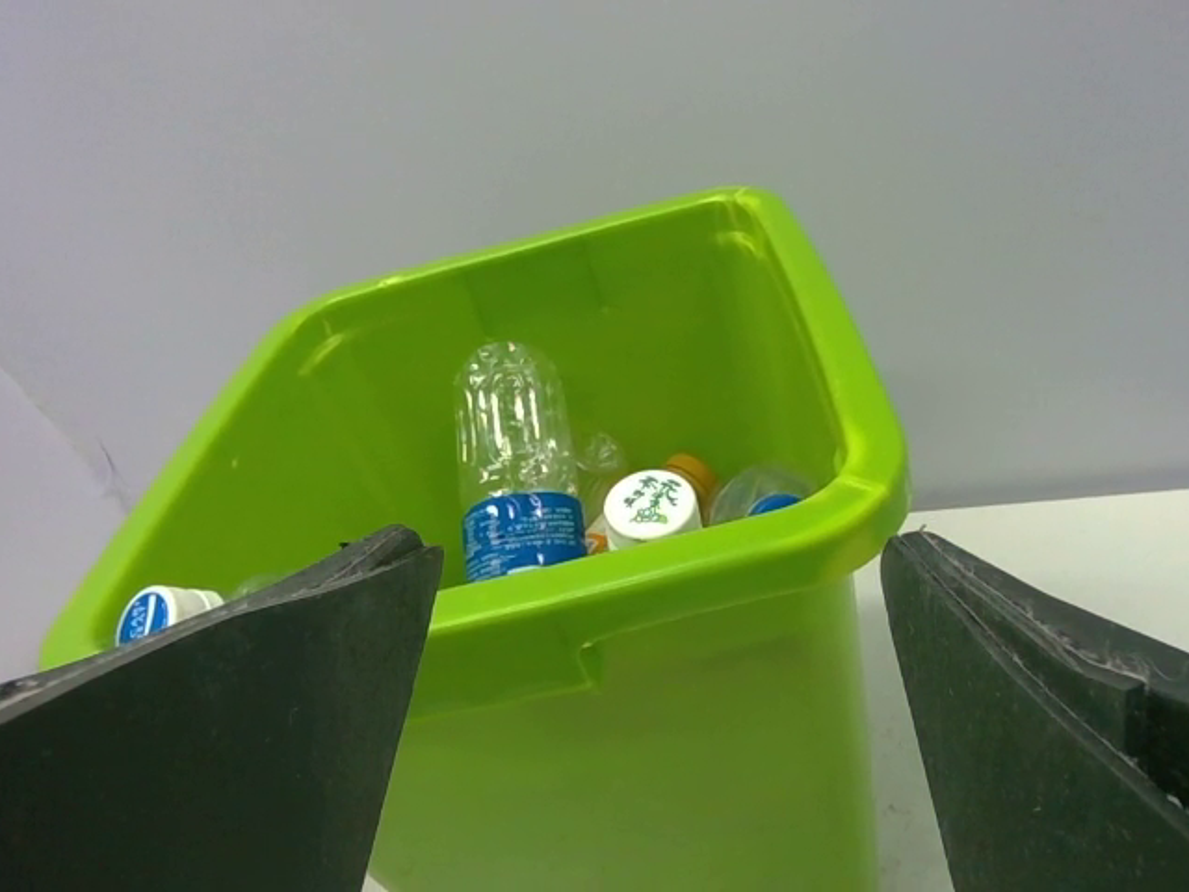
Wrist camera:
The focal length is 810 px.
> If the camera faces along -z, as in OpenGL, which would have the larger z coordinate, the plastic bottle located at (511, 409) or the cap located at (653, 506)?
the cap
> If the camera faces along -z, as in OpenGL, which would have the larger z coordinate, the plastic bottle located at (511, 409) or the cap located at (653, 506)?
the cap
